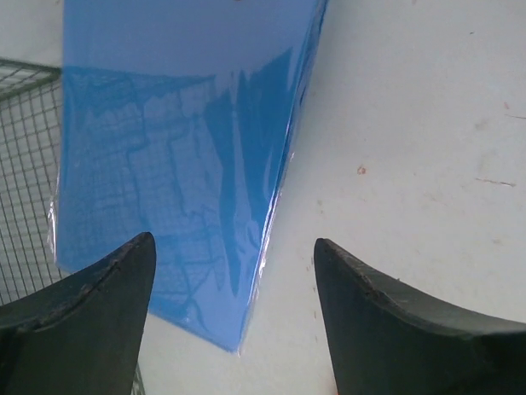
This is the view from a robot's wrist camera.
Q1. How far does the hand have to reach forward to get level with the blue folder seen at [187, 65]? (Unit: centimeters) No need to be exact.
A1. ~10 cm

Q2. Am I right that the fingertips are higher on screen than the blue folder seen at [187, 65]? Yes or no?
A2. no

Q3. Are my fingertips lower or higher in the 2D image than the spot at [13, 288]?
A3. higher

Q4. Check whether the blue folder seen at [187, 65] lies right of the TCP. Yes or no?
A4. no

